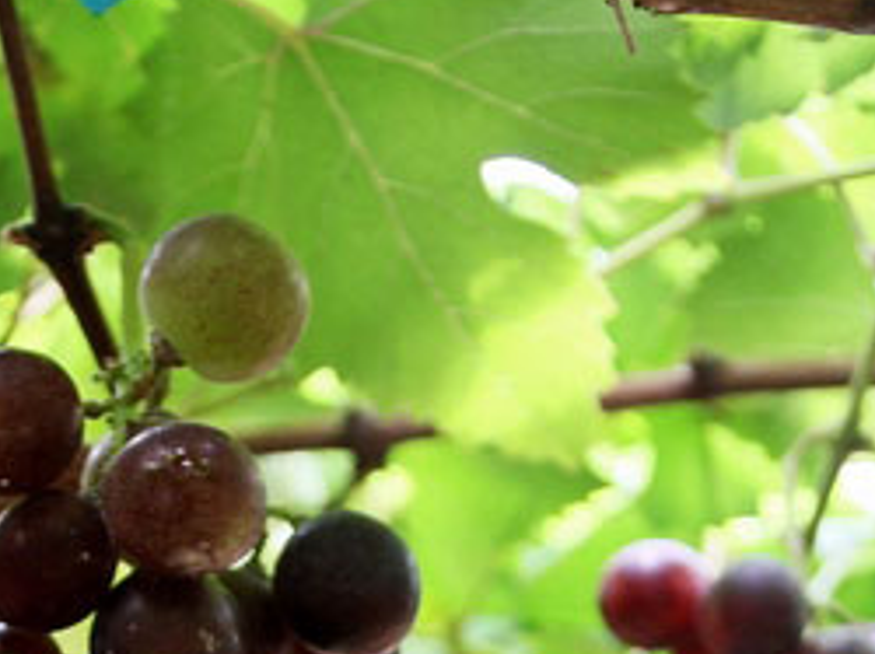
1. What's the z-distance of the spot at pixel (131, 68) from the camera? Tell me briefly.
Around 58.0 cm.
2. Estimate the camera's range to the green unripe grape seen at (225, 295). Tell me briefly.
It's 46.7 cm away.
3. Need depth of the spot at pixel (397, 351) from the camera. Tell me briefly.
Close to 59.3 cm.
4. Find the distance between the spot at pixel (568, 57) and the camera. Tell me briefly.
Looks like 56.3 cm.
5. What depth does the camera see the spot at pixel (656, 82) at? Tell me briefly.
It's about 56.3 cm away.
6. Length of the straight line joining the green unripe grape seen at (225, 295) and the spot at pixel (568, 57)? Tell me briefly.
Looks like 12.7 cm.
